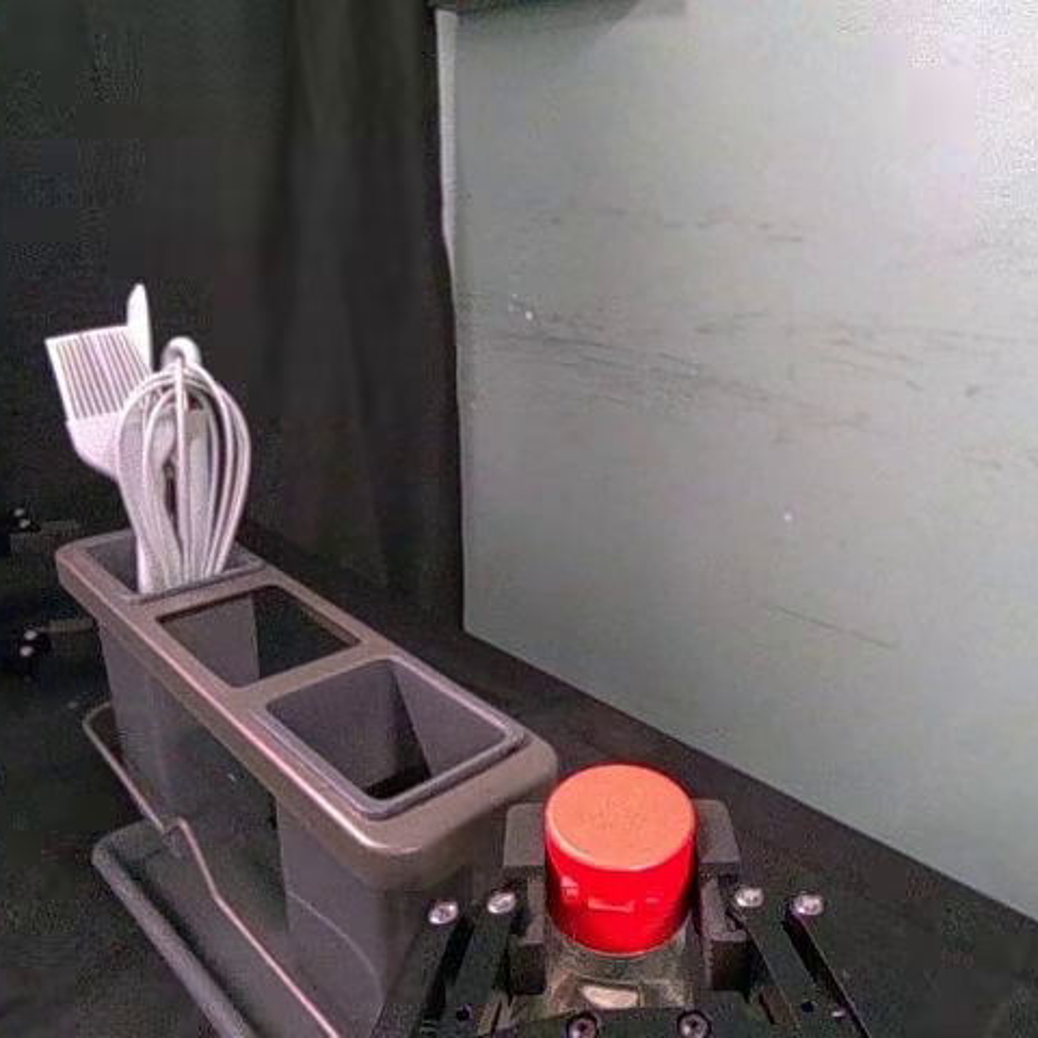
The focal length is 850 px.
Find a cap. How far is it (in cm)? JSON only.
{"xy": [623, 846], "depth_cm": 13.8}
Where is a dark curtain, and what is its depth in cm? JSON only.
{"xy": [150, 174], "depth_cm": 78.9}
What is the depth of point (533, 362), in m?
0.917
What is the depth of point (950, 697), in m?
0.701
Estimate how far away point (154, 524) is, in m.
0.322
